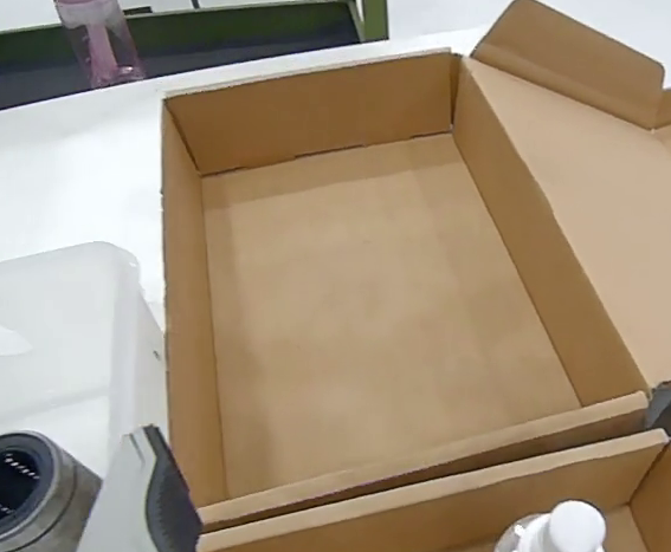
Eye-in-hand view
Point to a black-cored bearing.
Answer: column 7, row 492
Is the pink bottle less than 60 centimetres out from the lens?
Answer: no
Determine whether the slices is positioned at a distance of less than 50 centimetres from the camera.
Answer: not in the image
